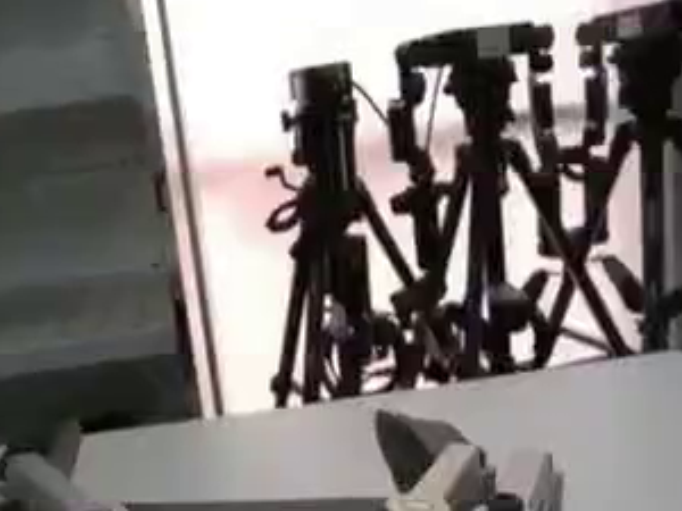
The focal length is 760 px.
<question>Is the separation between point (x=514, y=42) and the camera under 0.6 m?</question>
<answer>nope</answer>
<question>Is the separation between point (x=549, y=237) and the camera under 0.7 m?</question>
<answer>nope</answer>
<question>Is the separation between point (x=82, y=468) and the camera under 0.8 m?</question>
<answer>yep</answer>
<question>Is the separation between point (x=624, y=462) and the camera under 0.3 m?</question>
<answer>nope</answer>
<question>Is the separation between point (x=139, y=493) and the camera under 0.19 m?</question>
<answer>nope</answer>
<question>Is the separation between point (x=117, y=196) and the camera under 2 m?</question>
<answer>yep</answer>
